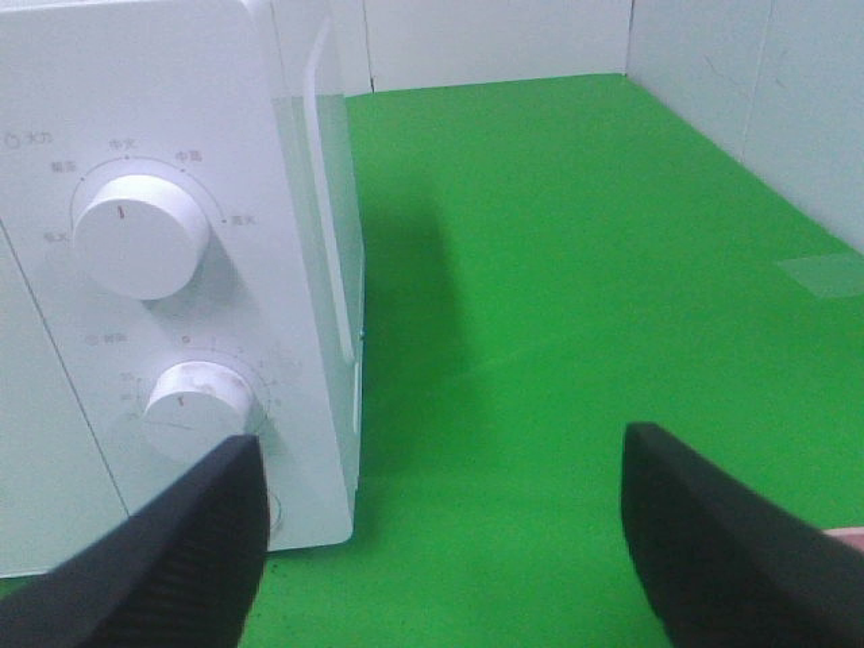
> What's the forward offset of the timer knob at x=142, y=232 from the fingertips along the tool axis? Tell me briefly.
Approx. 3.9 inches.
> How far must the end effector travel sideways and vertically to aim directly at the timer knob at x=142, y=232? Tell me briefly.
The offset is 3.4 inches to the left and 0.7 inches up.
